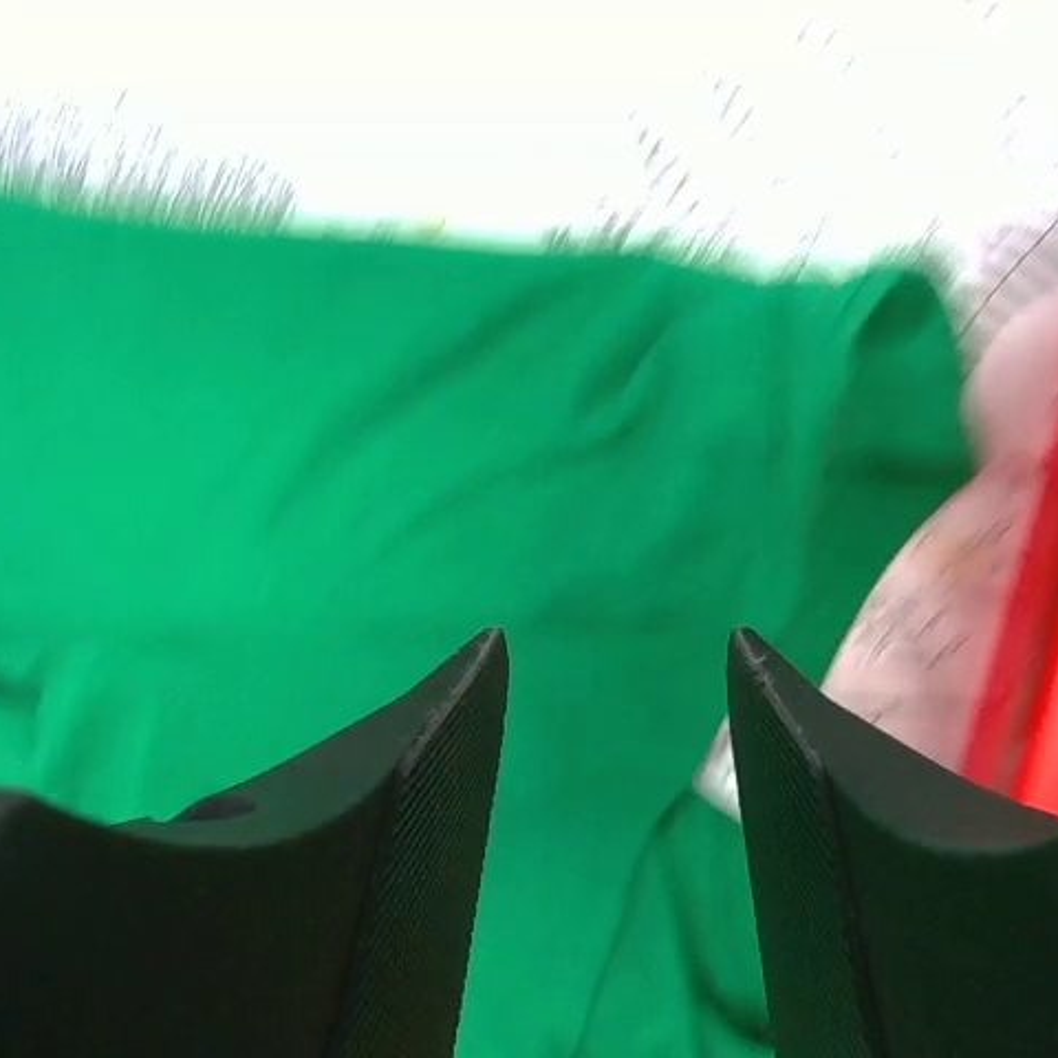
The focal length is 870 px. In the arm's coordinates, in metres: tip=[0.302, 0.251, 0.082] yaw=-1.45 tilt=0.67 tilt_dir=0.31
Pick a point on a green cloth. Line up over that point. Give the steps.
Green cloth: at (236, 474)
Spot straight below the gripper: (658, 562)
Gap right in the picture ≈ -0.106 m
Gap up in the picture ≈ 0.021 m
Picture right, in the arm's axes = (cos(yaw), sin(yaw)) = (cos(-1.45), sin(-1.45)) = (0.121, -0.993)
Picture up, in the arm's axes = (-sin(yaw), cos(yaw)) = (0.993, 0.121)
Move = gap right · picture right + gap up · picture up = -0.106 · (0.121, -0.993) + 0.021 · (0.993, 0.121) = (0.008, 0.108) m
New position = tip + move = (0.302, 0.251) + (0.008, 0.108) = (0.310, 0.359) m
Distance to move = √(0.008² + 0.108²) = 0.108 m
Lined up already (within 0.02 m)? 0.108 ≥ 0.02, so no
